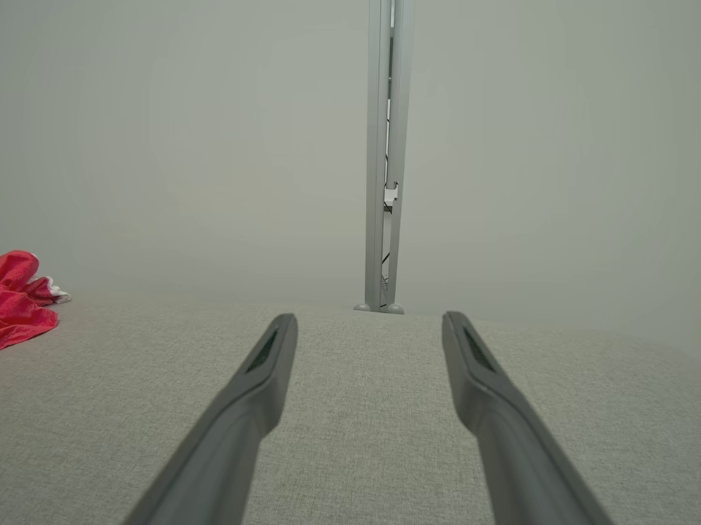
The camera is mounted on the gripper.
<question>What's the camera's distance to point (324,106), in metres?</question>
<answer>It's 0.685 metres away.</answer>
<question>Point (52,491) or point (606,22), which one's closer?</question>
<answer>Point (52,491) is closest.</answer>
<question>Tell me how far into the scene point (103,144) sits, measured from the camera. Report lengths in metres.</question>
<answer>About 0.777 metres.</answer>
